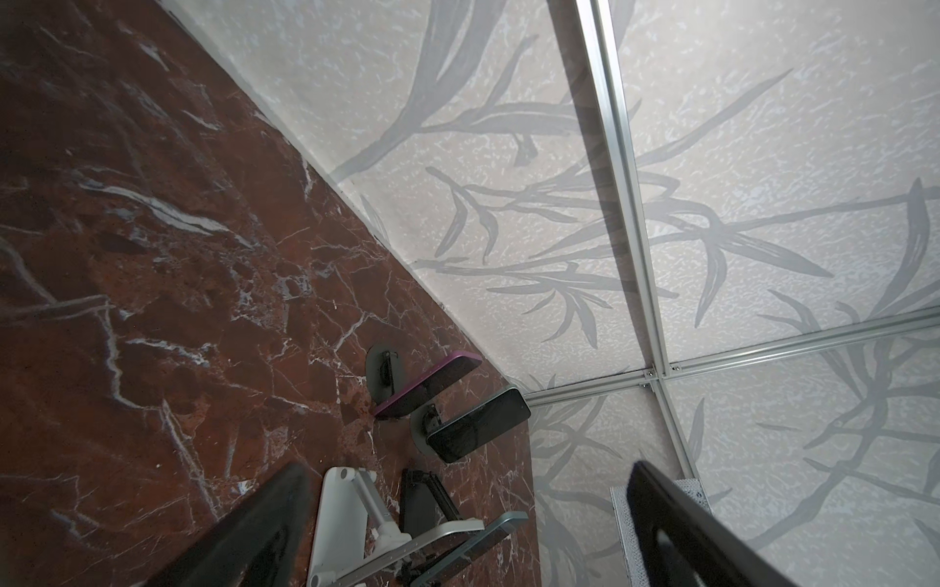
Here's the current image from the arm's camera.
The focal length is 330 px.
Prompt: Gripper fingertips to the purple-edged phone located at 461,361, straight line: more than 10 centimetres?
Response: Yes

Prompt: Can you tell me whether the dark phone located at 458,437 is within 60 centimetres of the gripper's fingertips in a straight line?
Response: Yes

